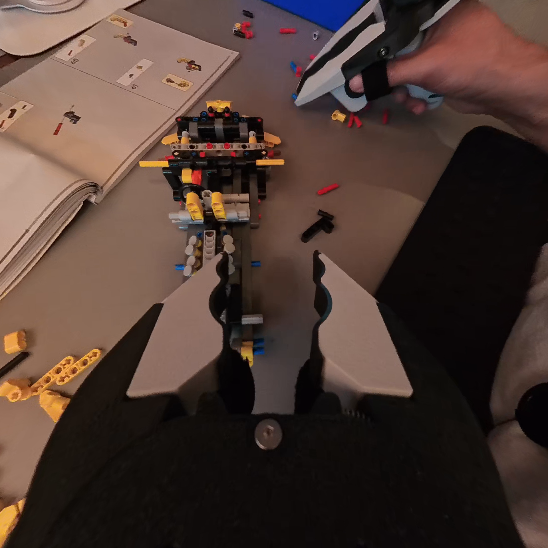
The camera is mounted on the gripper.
Question: How long would a straight line from the open instruction booklet seen at (104, 89) to pixel (136, 92) be, in centimetres? Number only.
Answer: 3.7

Question: depth from camera for the open instruction booklet seen at (104, 89)
Answer in centimetres. Number only.
Answer: 26.7

Question: What's the distance to pixel (136, 92) from the camera position, in centimetres? Number only.
Answer: 26.9

Question: Given pixel (444, 314) and pixel (120, 15), return the one farther from the camera.
Answer: pixel (120, 15)

Question: distance camera pixel (523, 478)
Answer in centimetres. Number only.
Answer: 13.3

